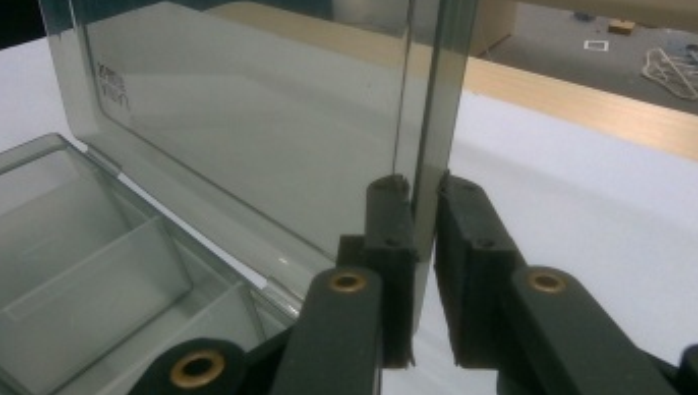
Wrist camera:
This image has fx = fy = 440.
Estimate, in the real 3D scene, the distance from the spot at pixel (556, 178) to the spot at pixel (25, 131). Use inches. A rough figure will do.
approx. 13 inches

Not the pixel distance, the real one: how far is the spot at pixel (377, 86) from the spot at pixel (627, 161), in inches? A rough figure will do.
approx. 8 inches

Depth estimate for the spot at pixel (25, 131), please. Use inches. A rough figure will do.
approx. 12 inches

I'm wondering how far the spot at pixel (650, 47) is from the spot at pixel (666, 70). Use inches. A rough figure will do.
approx. 10 inches

